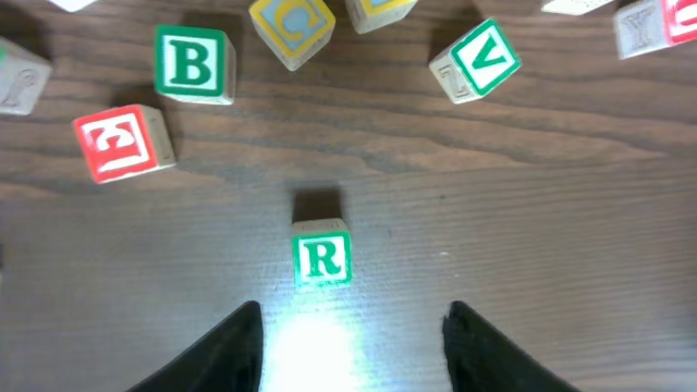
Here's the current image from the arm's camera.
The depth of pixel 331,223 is 20 cm.
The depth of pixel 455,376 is 8 cm.
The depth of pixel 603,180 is 23 cm.
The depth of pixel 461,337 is 8 cm.
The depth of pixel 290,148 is 20 cm.
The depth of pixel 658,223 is 25 cm.
